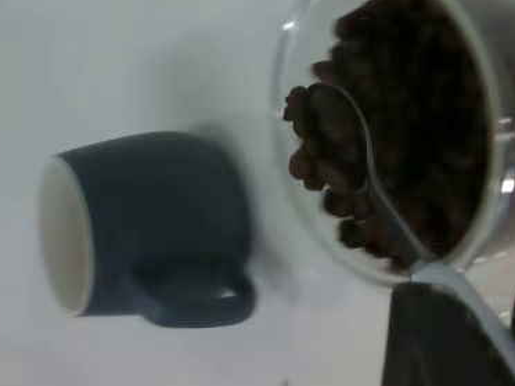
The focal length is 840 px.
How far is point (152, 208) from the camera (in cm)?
38.5
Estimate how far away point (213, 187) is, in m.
0.403
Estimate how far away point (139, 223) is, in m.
0.379
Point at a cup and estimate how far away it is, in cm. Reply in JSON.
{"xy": [144, 215], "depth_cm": 38.2}
